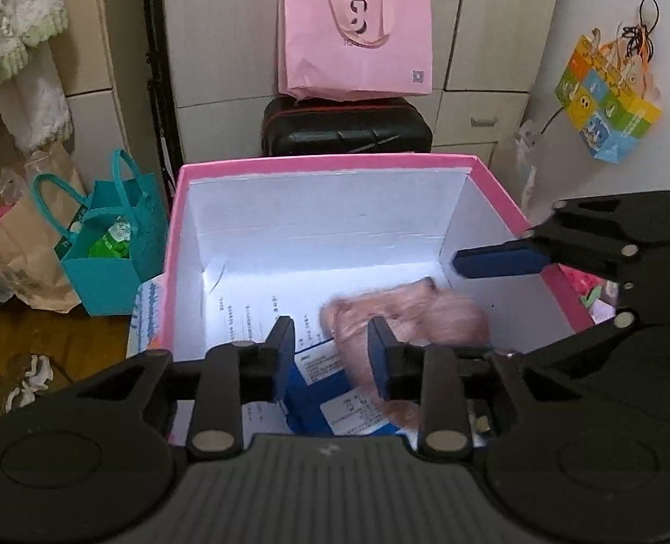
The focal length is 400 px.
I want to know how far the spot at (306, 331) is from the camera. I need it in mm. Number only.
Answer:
285
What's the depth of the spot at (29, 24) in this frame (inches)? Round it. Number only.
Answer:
19
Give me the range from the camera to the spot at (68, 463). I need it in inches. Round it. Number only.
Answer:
2
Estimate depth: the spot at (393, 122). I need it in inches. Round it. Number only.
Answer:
31
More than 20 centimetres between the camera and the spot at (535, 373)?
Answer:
No
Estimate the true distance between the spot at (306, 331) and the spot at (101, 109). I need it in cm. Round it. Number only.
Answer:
93
